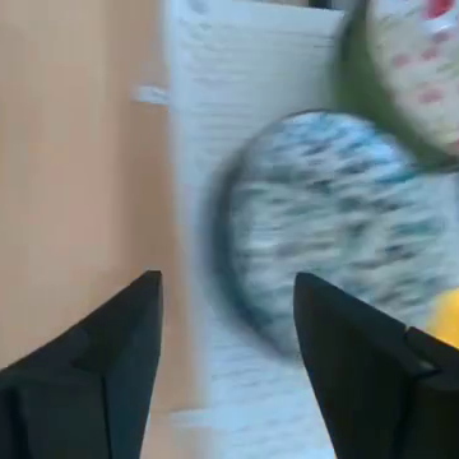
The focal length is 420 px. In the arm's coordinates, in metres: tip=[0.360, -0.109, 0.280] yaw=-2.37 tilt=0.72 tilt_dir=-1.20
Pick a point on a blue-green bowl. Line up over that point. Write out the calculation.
Blue-green bowl: at (343, 230)
Going straight down, the gripper lands at: (97, 339)
Gap right in the picture ≈ 0.148 m
Gap up in the picture ≈ 0.071 m
Picture right, in the arm's axes = (cos(yaw), sin(yaw)) = (cos(-2.37), sin(-2.37)) = (-0.717, -0.697)
Picture up, in the arm's axes = (-sin(yaw), cos(yaw)) = (0.697, -0.717)
Move = gap right × picture right + gap up × picture up = 0.148 × (-0.717, -0.697) + 0.071 × (0.697, -0.717) = (-0.057, -0.154) m
New position = tip + move = (0.360, -0.109) + (-0.057, -0.154) = (0.303, -0.263) m
Distance to move = √((-0.057)² + (-0.154)²) = 0.164 m
Lined up to begin with (within 0.02 m)? 0.164 ≥ 0.02, so no
